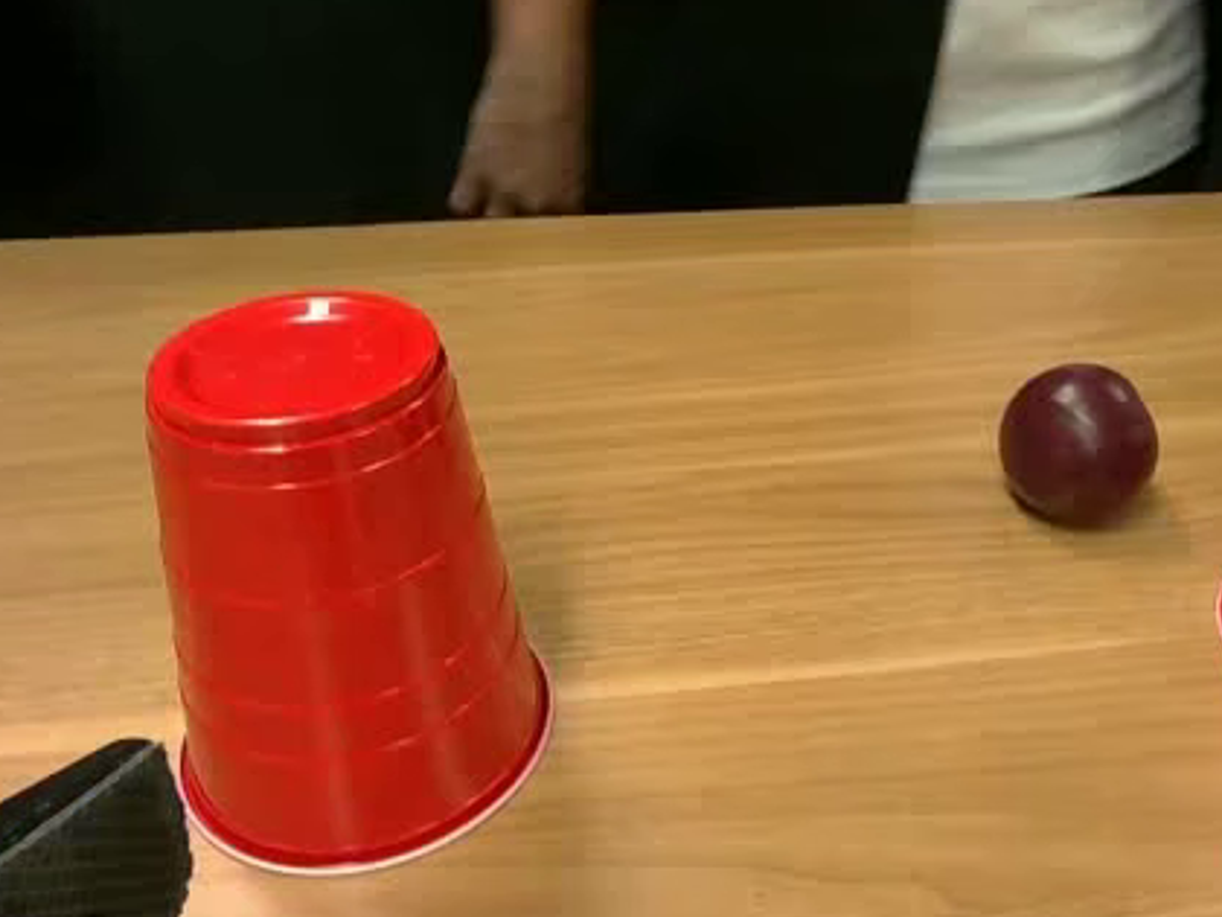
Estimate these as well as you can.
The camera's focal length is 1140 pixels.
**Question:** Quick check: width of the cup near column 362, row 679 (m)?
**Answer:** 0.074

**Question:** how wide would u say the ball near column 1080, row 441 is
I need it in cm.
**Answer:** 5.0

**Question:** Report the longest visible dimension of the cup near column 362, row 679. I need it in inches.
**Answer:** 5.3

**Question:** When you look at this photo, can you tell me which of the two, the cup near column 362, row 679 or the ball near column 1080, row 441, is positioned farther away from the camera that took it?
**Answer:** ball

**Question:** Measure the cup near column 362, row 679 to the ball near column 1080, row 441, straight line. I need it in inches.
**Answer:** 9.1

